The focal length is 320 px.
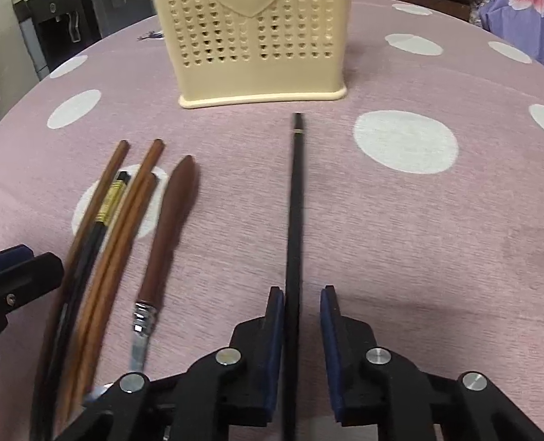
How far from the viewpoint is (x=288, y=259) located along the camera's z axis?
141 mm

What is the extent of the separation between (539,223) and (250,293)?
0.17m

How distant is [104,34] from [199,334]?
3.088 ft

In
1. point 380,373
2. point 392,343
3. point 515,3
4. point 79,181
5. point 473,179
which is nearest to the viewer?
point 380,373

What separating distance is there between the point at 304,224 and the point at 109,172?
0.437ft

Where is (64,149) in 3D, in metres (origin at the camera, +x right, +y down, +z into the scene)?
(-0.179, -0.059, 0.224)

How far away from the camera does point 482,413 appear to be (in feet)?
0.16

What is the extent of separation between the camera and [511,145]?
0.18m

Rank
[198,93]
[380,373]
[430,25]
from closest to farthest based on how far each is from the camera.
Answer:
[380,373] < [198,93] < [430,25]

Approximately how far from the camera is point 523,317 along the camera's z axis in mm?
107

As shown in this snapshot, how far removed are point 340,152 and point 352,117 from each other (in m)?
0.04

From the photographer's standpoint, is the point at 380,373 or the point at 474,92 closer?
the point at 380,373

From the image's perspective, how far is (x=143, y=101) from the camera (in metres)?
0.25

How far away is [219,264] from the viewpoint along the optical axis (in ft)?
0.47

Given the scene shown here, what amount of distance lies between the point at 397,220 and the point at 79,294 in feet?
0.55

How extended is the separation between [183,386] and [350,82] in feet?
0.80

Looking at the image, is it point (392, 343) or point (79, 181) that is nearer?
point (392, 343)

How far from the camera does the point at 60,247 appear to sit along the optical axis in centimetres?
15.9

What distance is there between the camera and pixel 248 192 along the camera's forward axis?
0.17 meters

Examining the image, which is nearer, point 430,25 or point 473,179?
point 473,179

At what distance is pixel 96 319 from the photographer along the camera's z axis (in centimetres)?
12.6

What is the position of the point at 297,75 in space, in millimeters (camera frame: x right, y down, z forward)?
(17, -104, 210)

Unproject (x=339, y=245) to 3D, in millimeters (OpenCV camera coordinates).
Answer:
(31, 12, 144)
